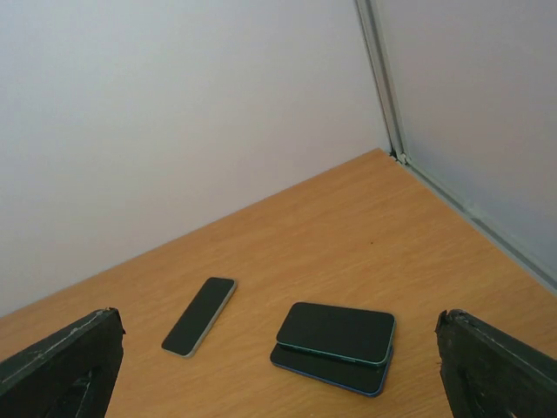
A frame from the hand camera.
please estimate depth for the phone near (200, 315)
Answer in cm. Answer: roughly 55.8 cm
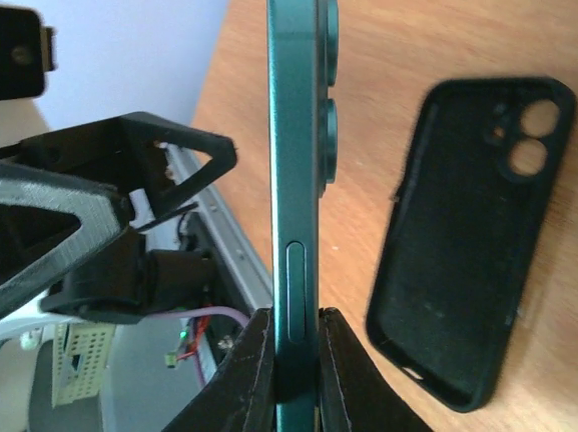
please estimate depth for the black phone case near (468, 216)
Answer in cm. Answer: roughly 19.0 cm
